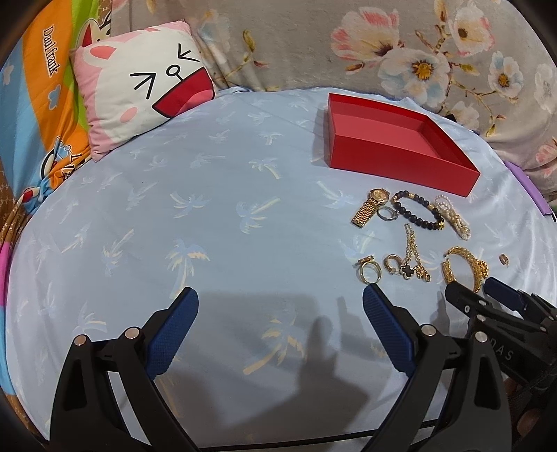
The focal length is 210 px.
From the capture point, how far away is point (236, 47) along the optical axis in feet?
1.407

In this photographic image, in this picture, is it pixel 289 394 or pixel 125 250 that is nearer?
pixel 289 394

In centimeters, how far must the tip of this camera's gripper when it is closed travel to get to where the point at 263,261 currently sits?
4.3

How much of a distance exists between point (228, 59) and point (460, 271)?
69.0 centimetres

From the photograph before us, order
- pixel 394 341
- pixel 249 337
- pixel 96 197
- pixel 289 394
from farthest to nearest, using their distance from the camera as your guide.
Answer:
pixel 96 197 → pixel 249 337 → pixel 289 394 → pixel 394 341

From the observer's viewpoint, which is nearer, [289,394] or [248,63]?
[289,394]

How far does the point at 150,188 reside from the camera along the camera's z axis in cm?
23.9

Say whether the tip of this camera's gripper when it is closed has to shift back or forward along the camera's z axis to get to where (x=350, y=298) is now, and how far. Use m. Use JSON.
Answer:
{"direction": "forward", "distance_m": 0.019}

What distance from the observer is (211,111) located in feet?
1.371

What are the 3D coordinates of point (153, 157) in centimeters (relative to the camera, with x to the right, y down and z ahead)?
(-20.6, -11.2, 29.6)

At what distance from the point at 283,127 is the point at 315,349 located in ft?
1.131

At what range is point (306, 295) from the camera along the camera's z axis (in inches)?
5.97

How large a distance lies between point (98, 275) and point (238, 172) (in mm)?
204

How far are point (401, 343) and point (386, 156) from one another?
23.4cm

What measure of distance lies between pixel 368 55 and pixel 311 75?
0.177 metres

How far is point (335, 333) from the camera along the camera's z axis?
131 mm

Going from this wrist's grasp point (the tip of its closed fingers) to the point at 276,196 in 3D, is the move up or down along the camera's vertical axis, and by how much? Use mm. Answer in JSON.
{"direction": "up", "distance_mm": 65}

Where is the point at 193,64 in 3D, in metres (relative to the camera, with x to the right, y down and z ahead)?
(-0.212, -0.400, 0.390)

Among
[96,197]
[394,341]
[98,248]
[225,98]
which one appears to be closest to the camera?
[394,341]

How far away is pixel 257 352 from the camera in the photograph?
0.403 feet

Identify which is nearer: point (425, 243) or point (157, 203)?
point (425, 243)

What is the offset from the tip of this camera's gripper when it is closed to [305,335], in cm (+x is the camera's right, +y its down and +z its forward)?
(1.8, 4.0, 0.0)

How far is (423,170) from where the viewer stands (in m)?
0.235

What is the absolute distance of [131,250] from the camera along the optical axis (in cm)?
17.5

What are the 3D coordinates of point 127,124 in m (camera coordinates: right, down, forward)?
(-0.319, -0.213, 0.333)

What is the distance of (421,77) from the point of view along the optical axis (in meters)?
0.389
